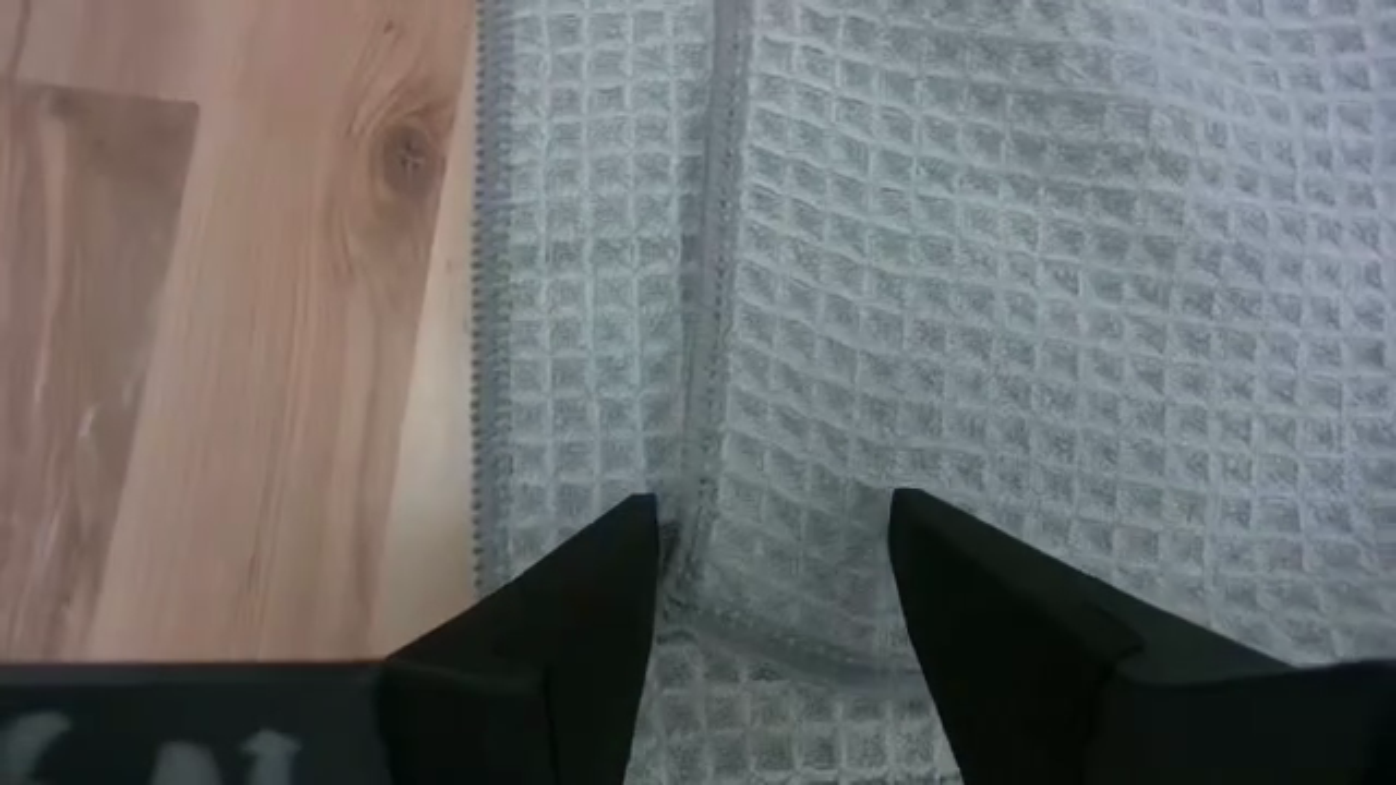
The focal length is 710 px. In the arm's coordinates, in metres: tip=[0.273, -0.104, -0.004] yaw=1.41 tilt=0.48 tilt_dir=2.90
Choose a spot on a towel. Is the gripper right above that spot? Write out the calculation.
Towel: pixel (984, 304)
Spot straight below the gripper: (767, 521)
Gap right in the image ~ 0.036 m
Gap up in the image ~ 0.034 m
Image right, in the arm's axes = (cos(yaw), sin(yaw)) = (cos(1.41), sin(1.41)) = (0.160, 0.987)
Image up, in the arm's axes = (-sin(yaw), cos(yaw)) = (-0.987, 0.160)
Move = gap right * image right + gap up * image up = 0.036 * (0.160, 0.987) + 0.034 * (-0.987, 0.160) = (-0.028, 0.041) m
Goal = tip + move = (0.273, -0.104) + (-0.028, 0.041) = (0.245, -0.063) m
Length of the move = sqrt((-0.028)**2 + 0.041**2) = 0.050 m
Lined up (within 0.02 m)? 0.050 >= 0.02, so no
